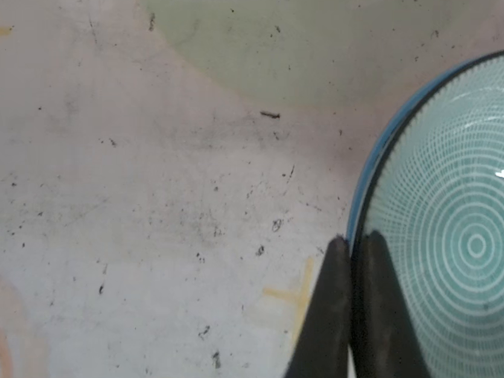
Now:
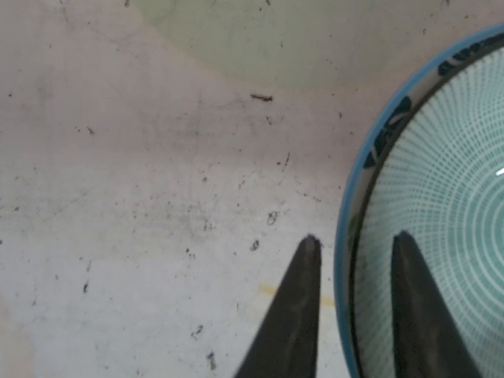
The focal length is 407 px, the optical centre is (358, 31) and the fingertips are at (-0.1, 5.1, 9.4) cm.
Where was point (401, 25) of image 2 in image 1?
[395, 52]
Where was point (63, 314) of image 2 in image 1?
[78, 314]
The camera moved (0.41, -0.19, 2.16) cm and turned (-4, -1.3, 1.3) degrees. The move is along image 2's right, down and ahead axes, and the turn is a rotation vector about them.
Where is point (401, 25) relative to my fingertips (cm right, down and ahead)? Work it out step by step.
Match in image 1: (395, 52)
Lens distortion: small
Corrected for the turn = (395, 52) rotated by (4, 1.3, -1.3) degrees = (404, 23)
Parallax in x = 404 - 401 = 3 px, too small to triangulate
Depth by eye ≈ 16.5 cm
Right of the camera = (x - centre x) · depth / focal length = (401 - 358) · 16.5 / 407 = 1.7 cm
Down from the camera = (y - centre y) · depth / focal length = (25 - 31) · 16.5 / 407 = -0.2 cm
From the fingertips = (right, down, depth) - fingertips = (1.7, -0.2, 16.5) - (-0.1, 5.1, 9.4) = (1.8, -5.3, 7.1) cm
Is that point where the fingertips would close? no
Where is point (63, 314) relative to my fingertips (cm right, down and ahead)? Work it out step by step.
Match in image 1: (78, 314)
Lens distortion: small
Corrected for the turn = (78, 314) rotated by (4, 1.3, -1.3) degrees = (109, 276)
Parallax in x = 109 - 63 = 46 px
Pixels from centre = 109 - 358 = -249 px
Depth = (focal length · move right - pixels from centre · move ahead) / parallax = (407 · 0.41 - (-249) · 2.16) / 46 = (166.87 - (-537.84)) / 46 = 704.71 / 46 = 15.3 cm
Right of the camera ≈ -11.1 cm
Down from the camera ≈ 10.0 cm
From the fingertips = (right, down, depth) - fingertips = (-11.1, 10.0, 15.3) - (-0.1, 5.1, 9.4) = (-11.0, 4.9, 5.9) cm
Is that point where the fingertips would close? no
